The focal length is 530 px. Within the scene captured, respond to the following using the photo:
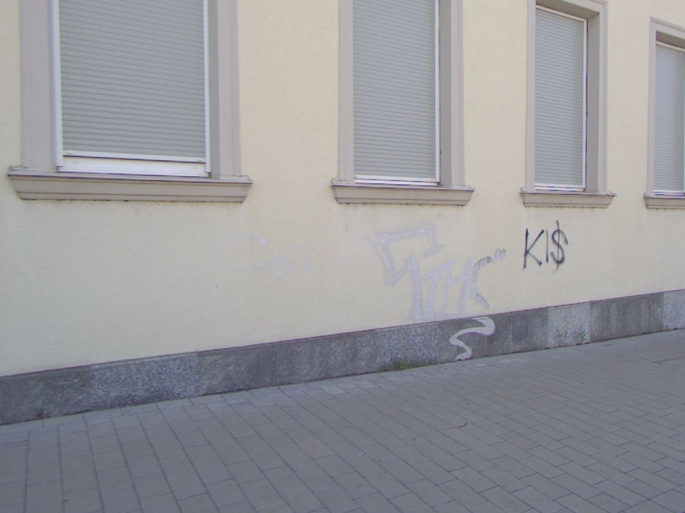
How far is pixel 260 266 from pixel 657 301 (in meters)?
5.86

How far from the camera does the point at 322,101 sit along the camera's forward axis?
4584 mm

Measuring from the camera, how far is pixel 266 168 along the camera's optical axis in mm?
4385

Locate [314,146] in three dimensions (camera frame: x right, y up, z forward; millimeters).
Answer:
(-243, 929, 4594)

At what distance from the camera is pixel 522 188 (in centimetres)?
582

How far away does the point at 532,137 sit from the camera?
6153 millimetres

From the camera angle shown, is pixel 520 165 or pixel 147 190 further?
pixel 520 165

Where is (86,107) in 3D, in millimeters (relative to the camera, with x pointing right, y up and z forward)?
(-1854, 1044, 3871)

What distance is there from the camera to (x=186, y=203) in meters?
4.10

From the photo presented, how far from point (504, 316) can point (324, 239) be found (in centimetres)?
236

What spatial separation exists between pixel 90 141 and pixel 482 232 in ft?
12.4

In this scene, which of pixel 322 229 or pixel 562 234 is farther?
pixel 562 234

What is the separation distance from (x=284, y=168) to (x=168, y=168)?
918mm

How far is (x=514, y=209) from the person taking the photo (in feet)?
19.1

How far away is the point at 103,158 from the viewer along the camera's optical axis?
3.97 m

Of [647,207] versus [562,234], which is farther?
[647,207]

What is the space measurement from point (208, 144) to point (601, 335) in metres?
5.33

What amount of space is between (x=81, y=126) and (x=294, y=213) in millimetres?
1715

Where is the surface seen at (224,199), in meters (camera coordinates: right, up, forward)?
(-0.93, 0.43, 4.22)

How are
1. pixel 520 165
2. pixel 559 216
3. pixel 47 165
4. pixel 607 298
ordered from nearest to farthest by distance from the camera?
pixel 47 165 < pixel 520 165 < pixel 559 216 < pixel 607 298

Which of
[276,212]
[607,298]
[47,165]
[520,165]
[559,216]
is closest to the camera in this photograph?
[47,165]

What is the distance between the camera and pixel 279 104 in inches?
174

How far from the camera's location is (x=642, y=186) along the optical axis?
276 inches
